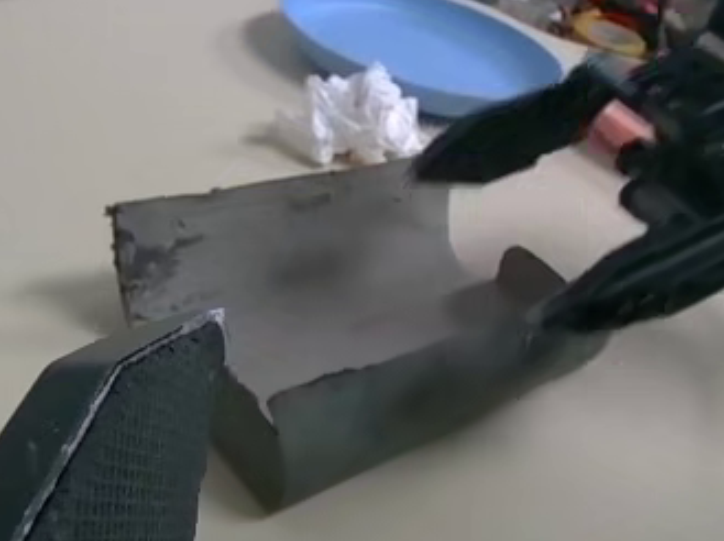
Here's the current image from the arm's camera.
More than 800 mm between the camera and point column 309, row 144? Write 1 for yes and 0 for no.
0
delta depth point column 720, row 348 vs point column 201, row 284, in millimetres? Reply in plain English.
50 mm more distance.
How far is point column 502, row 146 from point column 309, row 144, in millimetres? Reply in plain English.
About 158 mm apart.
